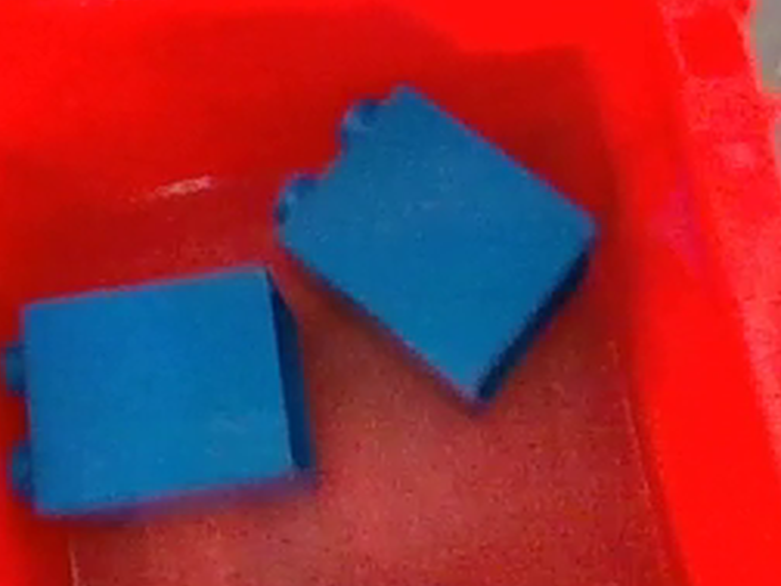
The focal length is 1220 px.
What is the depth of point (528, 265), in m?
0.18
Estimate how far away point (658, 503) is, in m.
0.19
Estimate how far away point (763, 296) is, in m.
0.13
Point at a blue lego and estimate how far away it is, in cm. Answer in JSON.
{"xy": [426, 227], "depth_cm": 18.1}
